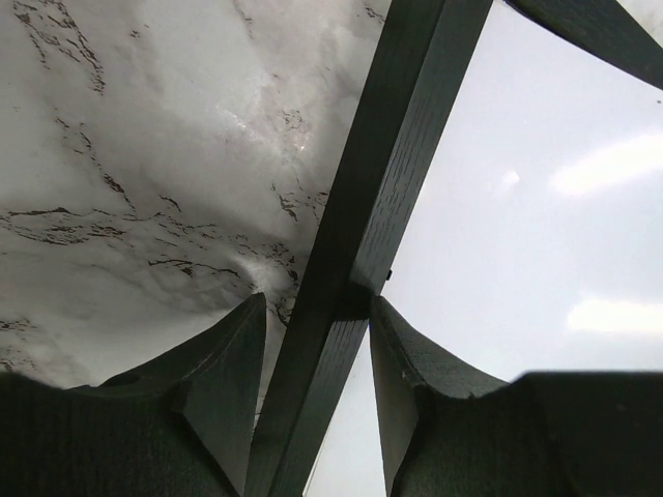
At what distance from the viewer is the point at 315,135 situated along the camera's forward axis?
13.8 centimetres

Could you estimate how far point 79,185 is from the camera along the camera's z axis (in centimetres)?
10.9

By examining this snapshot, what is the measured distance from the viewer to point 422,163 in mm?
132

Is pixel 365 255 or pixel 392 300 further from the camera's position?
pixel 392 300

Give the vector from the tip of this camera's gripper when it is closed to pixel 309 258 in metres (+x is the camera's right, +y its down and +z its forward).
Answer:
(-0.003, -0.017, 0.010)

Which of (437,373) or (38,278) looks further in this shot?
(38,278)

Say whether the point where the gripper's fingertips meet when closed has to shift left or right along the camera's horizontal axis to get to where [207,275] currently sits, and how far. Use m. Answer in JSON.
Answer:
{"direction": "left", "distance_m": 0.037}

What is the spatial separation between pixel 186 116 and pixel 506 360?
0.811 feet

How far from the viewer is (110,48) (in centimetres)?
10.0

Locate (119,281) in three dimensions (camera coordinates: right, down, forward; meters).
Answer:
(-0.067, 0.009, 0.126)

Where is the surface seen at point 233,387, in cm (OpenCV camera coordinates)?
(-2.5, 3.3, 10.0)

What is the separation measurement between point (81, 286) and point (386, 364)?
0.306ft

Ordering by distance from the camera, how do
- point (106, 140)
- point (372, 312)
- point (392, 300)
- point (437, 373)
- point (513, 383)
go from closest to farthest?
point (513, 383) < point (437, 373) < point (106, 140) < point (372, 312) < point (392, 300)

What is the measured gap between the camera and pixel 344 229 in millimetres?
143

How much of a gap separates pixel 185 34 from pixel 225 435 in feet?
0.335

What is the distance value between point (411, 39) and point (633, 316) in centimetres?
31.5

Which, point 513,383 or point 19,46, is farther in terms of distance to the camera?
point 19,46

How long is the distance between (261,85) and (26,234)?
0.077 meters

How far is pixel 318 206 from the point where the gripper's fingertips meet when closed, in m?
0.036

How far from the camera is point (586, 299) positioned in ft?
0.938

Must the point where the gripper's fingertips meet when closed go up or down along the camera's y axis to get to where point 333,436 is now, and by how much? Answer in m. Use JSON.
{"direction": "down", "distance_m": 0.079}

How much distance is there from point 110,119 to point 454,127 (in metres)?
0.119

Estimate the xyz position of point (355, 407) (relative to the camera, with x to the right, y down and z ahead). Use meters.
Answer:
(0.011, 0.081, 0.214)

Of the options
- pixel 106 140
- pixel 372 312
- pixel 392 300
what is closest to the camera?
pixel 106 140

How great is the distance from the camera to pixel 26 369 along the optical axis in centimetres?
12.3

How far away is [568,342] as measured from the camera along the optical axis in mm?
300

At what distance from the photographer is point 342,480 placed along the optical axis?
0.243 metres
